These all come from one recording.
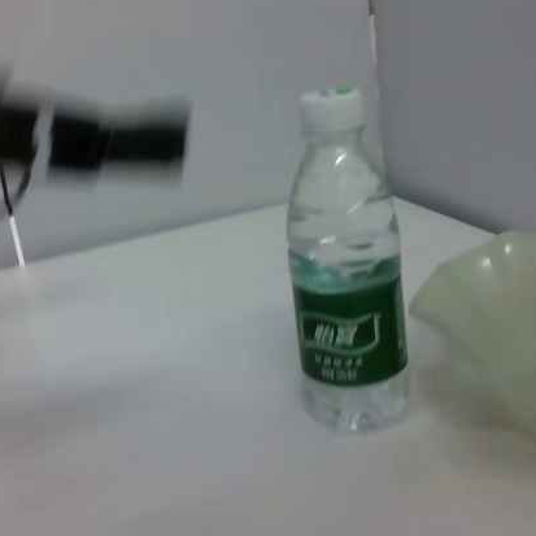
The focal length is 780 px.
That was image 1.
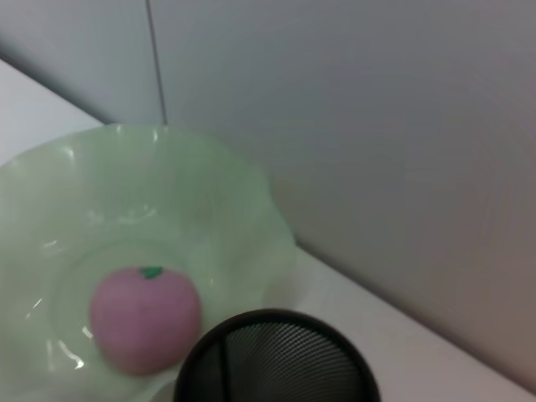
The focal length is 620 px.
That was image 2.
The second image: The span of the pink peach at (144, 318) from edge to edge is 64 mm.
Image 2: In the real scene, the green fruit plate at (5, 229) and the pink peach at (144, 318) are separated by 129 mm, point to point.
